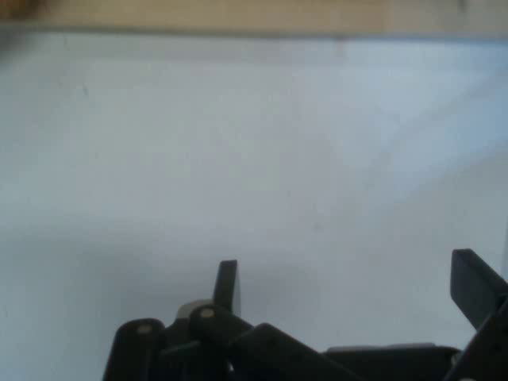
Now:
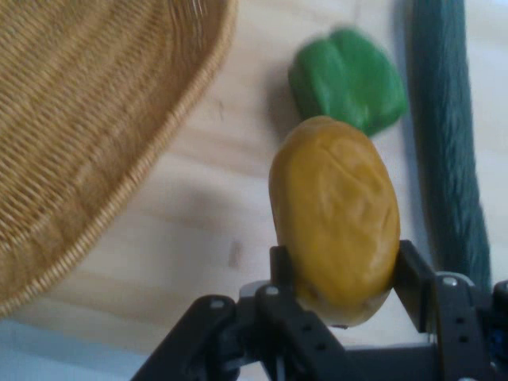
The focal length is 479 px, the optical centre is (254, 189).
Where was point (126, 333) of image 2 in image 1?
[153, 17]
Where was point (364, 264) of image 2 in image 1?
out of view
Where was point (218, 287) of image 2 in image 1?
out of view
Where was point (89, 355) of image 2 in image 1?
[128, 42]
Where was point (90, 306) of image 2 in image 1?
[115, 0]
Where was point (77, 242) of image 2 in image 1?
out of view
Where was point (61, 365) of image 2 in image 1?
[108, 56]
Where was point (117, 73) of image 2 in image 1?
out of view
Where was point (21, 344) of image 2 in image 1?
[69, 46]
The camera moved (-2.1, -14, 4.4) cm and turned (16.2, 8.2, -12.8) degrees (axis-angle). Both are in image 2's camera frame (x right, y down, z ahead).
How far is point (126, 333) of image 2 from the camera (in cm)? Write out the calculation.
Same point in image 1: (153, 17)
Lens distortion: small
Without the rotation = (153, 17) rotated by (-16.2, -8.2, 12.8) degrees = (113, 130)
Shift in y = 130 − 333 = -203 px
Pixels from centre = 130 − 189 = -59 px
Depth = (focal length × move down − pixels from centre × move ahead) ÷ shift = (479 × (-14) − (-59) × 4.4) ÷ (-203) = (-6706 − (-259.6)) ÷ (-203) = -6446.4 ÷ (-203) = 31.8 cm
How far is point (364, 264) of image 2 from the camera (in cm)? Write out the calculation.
Same point in image 1: out of view, so can't triangulate
Depth ≈ 16.0 cm
